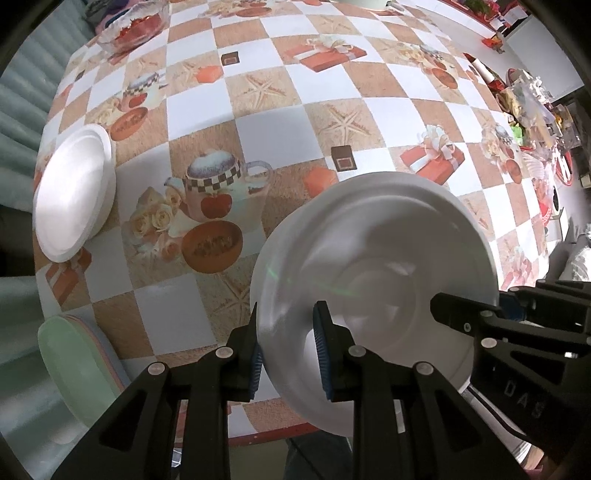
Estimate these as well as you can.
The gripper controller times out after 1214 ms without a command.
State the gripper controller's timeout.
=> 1214 ms
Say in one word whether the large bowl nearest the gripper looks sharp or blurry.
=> Sharp
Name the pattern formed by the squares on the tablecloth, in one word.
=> Checkered
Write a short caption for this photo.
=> Robot gripper at a large white bowl
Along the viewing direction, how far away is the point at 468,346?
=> 11 centimeters.
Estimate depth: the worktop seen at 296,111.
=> 18 centimeters.
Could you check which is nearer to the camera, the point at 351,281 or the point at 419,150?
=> The point at 351,281.
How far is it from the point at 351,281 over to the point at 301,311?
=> 4 centimeters.
